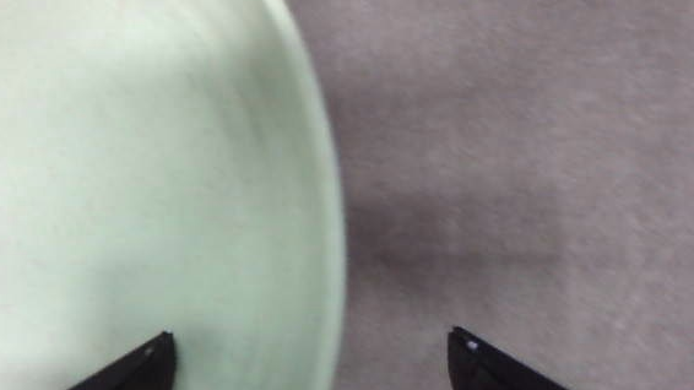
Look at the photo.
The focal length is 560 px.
> Wrist camera view: which way, up or down, to aim the gripper at the green plate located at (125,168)?
(A) up
(B) down
(A) up
> Where is the green plate left-right relative to the gripper fingers, and how far?
(A) 45 mm to the right
(B) 45 mm to the left
(B) 45 mm to the left
> How far in the gripper's pointing direction does the green plate lie beyond the fingertips?
(A) 41 mm
(B) 191 mm
(C) 89 mm
(D) 19 mm
(D) 19 mm
